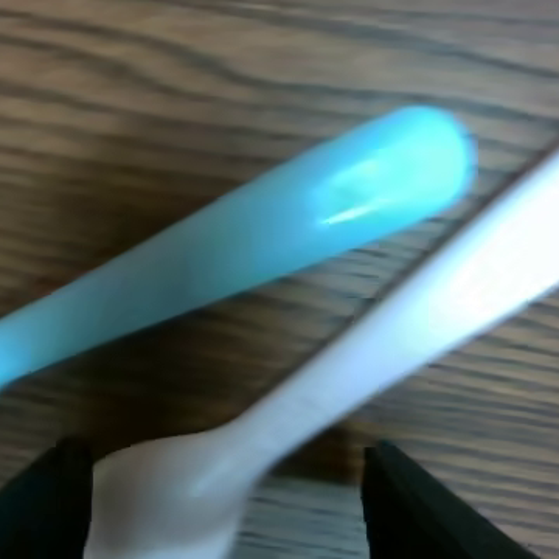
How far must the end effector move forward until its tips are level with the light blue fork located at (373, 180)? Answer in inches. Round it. about 1 in
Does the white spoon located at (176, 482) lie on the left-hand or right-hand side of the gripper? left
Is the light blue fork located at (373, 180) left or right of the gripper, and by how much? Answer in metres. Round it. right: 0.03 m
